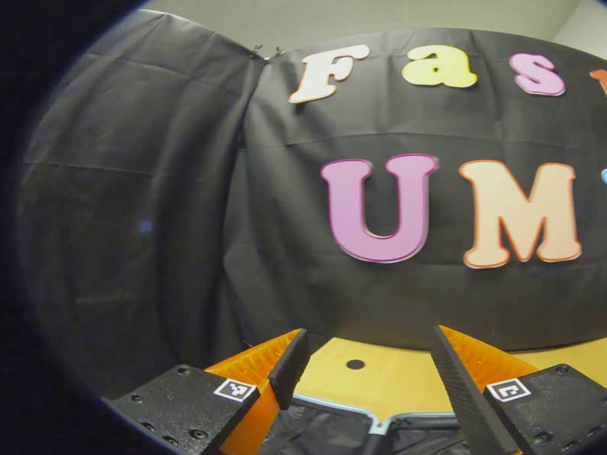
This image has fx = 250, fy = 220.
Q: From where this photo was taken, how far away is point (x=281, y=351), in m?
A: 0.118 m
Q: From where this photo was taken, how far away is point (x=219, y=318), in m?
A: 0.816 m
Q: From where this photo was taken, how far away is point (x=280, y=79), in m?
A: 0.813 m
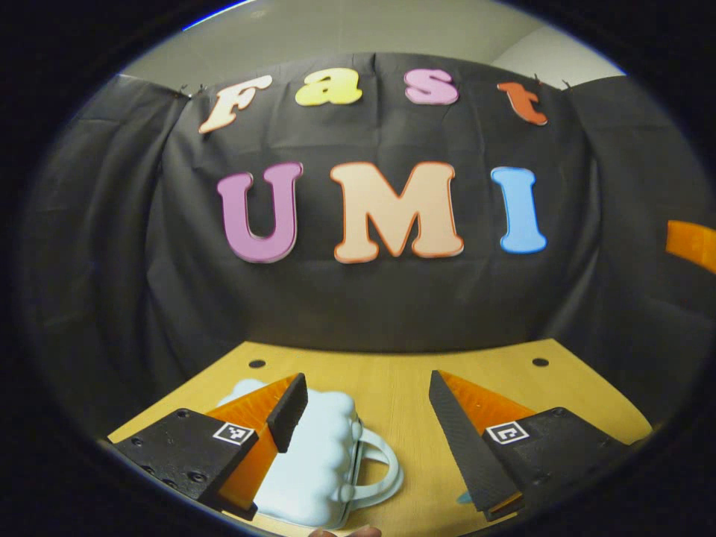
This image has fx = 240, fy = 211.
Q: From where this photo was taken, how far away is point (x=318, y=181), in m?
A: 0.579 m
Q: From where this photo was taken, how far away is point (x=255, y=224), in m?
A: 0.623 m
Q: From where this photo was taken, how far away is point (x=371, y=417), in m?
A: 0.400 m
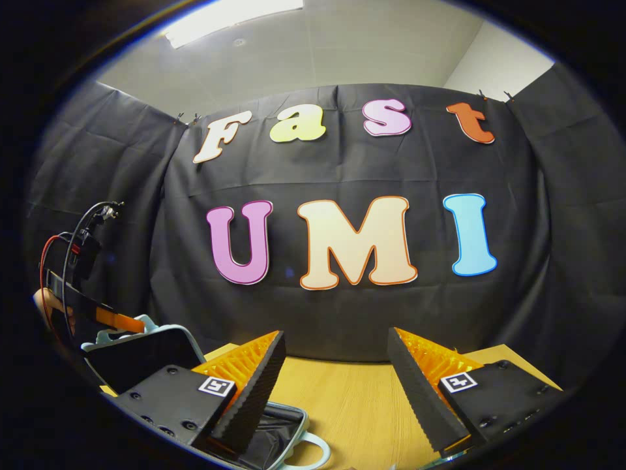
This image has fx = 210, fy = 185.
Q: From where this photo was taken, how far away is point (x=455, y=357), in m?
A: 0.079 m
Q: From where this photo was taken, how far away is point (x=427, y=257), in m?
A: 0.581 m
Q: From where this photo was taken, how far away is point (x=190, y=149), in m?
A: 0.894 m
